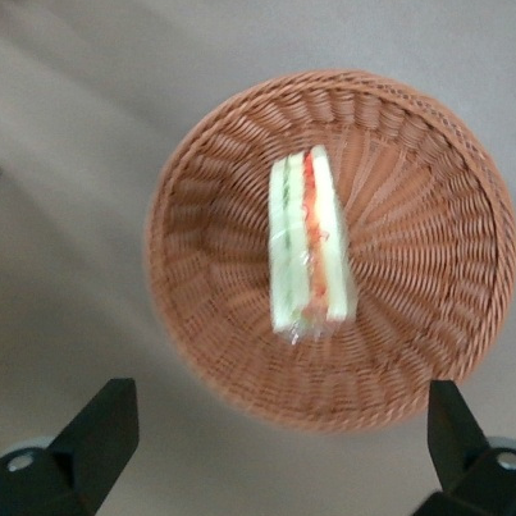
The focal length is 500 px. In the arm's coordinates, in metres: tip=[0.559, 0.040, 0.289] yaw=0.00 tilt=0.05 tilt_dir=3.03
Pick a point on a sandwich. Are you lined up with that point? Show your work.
Sandwich: pixel (311, 242)
Where the gripper would land: (318, 261)
Gap right in the image ≈ -0.005 m
Gap up in the image ≈ 0.011 m
Image right, in the arm's axes = (cos(yaw), sin(yaw)) = (cos(0.00), sin(0.00)) = (1.000, 0.000)
Image up, in the arm's axes = (-sin(yaw), cos(yaw)) = (0.000, 1.000)
Move = gap right × image right + gap up × image up = -0.005 × (1.000, 0.000) + 0.011 × (0.000, 1.000) = (-0.005, 0.011) m
Goal = tip + move = (0.559, 0.040) + (-0.005, 0.011) = (0.554, 0.051) m
Distance to move = √((-0.005)² + 0.011²) = 0.012 m
Lined up (within 0.02 m)? 0.012 < 0.02, so yes
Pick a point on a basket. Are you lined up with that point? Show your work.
Basket: pixel (462, 297)
Where the gripper would land: (318, 261)
Gap right in the image ≈ 0.117 m
Gap up in the image ≈ -0.048 m
Image right, in the arm's axes = (cos(yaw), sin(yaw)) = (cos(0.00), sin(0.00)) = (1.000, 0.000)
Image up, in the arm's axes = (-sin(yaw), cos(yaw)) = (0.000, 1.000)
Move = gap right × image right + gap up × image up = 0.117 × (1.000, 0.000) + (-0.048) × (0.000, 1.000) = (0.117, -0.048) m
Goal = tip + move = (0.559, 0.040) + (0.117, -0.048) = (0.676, -0.008) m
Distance to move = √(0.117² + (-0.048)²) = 0.126 m
Lined up (within 0.02 m)? 0.126 ≥ 0.02, so no
